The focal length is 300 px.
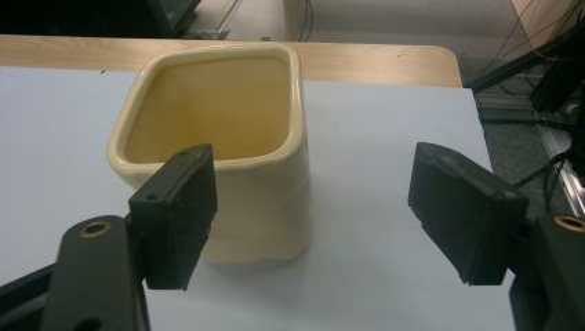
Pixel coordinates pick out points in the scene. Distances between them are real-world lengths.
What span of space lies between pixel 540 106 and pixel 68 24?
1.964m

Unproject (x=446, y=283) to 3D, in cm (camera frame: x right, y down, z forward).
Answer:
(9.6, 7.2, 18.4)

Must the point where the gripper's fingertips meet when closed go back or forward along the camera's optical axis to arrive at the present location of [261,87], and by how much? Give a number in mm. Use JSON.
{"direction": "forward", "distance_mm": 64}

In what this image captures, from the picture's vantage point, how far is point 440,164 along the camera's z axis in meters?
0.089

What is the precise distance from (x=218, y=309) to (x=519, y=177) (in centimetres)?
119.4

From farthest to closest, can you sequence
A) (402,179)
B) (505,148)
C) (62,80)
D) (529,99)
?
1. (529,99)
2. (505,148)
3. (62,80)
4. (402,179)

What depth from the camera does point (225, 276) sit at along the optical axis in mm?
198

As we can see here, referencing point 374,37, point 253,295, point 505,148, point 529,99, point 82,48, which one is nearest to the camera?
point 253,295

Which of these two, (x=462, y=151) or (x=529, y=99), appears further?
(x=529, y=99)

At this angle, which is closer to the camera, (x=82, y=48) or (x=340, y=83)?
(x=340, y=83)

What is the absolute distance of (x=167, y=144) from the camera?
172 millimetres

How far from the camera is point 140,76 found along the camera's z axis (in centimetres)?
15.5

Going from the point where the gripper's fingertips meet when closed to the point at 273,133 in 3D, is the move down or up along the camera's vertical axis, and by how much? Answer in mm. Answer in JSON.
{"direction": "up", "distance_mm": 31}

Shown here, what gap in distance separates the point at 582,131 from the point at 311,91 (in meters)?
1.132

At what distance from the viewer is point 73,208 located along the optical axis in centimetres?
23.9

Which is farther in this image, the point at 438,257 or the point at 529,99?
the point at 529,99

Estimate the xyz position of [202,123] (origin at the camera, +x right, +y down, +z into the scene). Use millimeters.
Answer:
(-59, -29, 199)

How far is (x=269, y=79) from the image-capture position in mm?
172

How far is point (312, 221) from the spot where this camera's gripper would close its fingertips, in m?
0.109

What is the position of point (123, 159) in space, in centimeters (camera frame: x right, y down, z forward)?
(-7.0, -0.3, 12.4)

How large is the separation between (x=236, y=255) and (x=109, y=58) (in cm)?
36.6

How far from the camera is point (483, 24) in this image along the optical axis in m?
1.519

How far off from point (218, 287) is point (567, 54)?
4.373 feet

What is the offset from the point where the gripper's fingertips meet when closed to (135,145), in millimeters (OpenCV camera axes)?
(-83, -18, 29)

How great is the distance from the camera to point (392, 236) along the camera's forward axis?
0.672ft

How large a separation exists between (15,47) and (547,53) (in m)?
1.434

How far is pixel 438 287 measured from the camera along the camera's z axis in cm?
18.3
